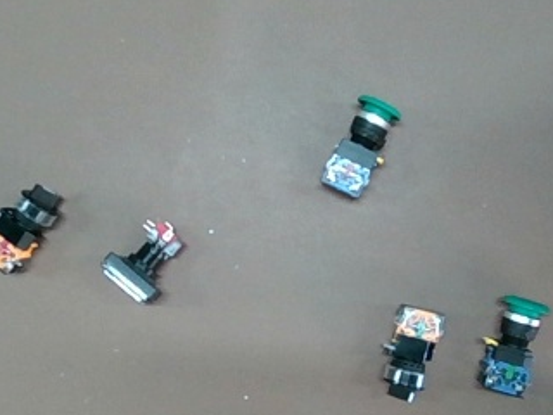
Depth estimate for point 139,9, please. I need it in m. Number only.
0.588
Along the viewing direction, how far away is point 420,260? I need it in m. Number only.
0.564
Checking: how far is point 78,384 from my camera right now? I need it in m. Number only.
0.570
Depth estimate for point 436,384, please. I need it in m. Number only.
0.556
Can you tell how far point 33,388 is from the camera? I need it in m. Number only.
0.571
